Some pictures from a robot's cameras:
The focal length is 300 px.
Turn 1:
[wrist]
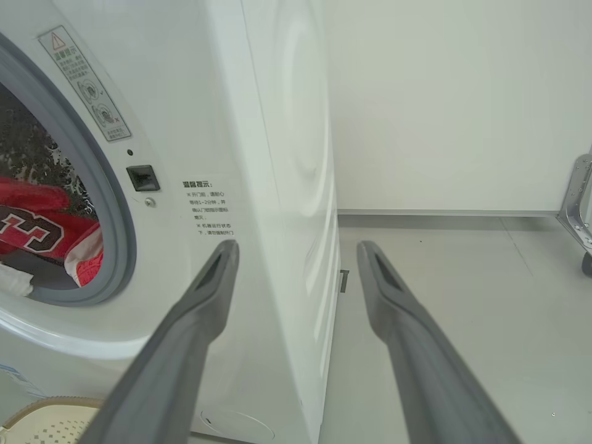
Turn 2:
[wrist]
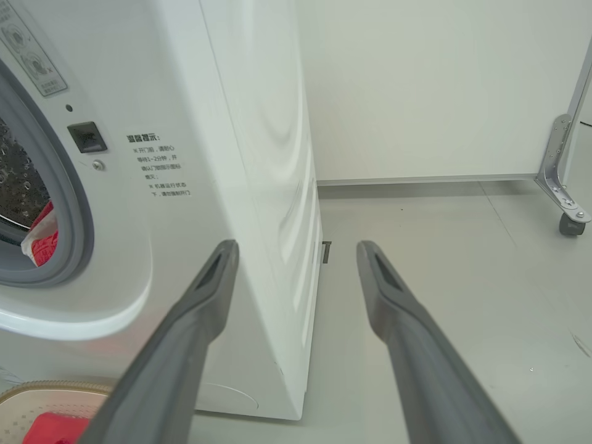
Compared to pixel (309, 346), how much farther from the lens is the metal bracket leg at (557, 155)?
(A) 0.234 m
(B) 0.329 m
(A)

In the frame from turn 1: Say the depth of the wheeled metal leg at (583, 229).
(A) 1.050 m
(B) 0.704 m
(B)

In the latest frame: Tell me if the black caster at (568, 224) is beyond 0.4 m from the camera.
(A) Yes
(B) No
(A)

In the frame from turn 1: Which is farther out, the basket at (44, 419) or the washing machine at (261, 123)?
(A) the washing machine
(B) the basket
(B)

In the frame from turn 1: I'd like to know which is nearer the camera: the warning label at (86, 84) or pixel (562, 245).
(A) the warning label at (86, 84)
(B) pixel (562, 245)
(A)

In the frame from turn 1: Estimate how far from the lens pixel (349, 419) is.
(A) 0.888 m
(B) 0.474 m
(B)

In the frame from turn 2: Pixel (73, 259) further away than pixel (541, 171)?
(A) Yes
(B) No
(B)

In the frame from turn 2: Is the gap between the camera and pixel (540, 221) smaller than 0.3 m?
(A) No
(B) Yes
(A)

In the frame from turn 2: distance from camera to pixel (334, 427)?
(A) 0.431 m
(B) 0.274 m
(A)

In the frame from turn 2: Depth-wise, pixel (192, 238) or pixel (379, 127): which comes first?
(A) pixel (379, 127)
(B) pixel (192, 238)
(B)

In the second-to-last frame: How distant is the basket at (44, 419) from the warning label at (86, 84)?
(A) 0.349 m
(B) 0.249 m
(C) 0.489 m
(C)

